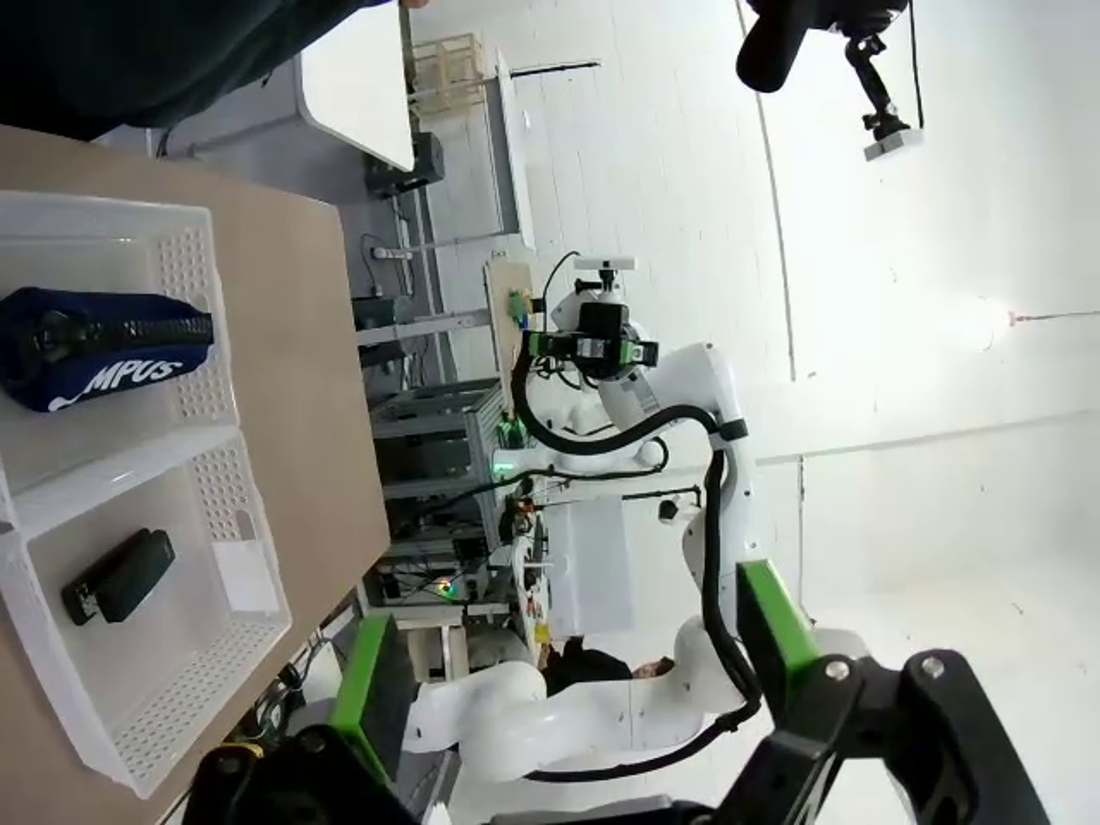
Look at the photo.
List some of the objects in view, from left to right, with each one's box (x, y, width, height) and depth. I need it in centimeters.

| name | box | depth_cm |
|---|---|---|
| white plastic basket | [0, 192, 290, 606] | 41.5 |
| navy blue pencil case | [0, 287, 215, 125] | 31.2 |
| white table | [180, 2, 234, 168] | 102.2 |
| white table | [371, 52, 164, 208] | 299.0 |
| wooden crate | [411, 33, 74, 86] | 344.9 |
| white table | [510, 535, 40, 132] | 252.5 |

